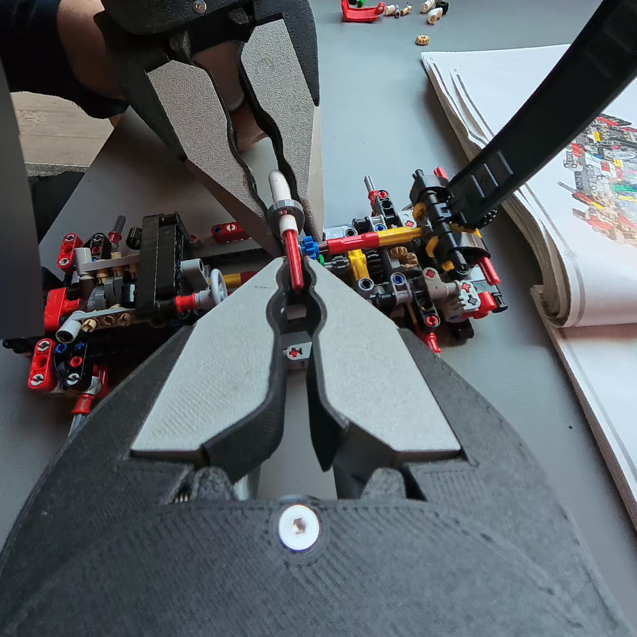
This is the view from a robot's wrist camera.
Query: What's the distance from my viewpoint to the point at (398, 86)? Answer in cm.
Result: 28.4 centimetres, roughly.
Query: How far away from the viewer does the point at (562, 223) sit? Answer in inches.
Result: That's 7.2 inches.
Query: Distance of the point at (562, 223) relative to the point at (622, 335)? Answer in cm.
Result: ~6.3 centimetres
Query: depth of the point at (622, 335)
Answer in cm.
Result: The depth is 18.1 centimetres.
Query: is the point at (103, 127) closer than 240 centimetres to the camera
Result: yes
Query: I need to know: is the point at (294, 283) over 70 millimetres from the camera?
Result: yes
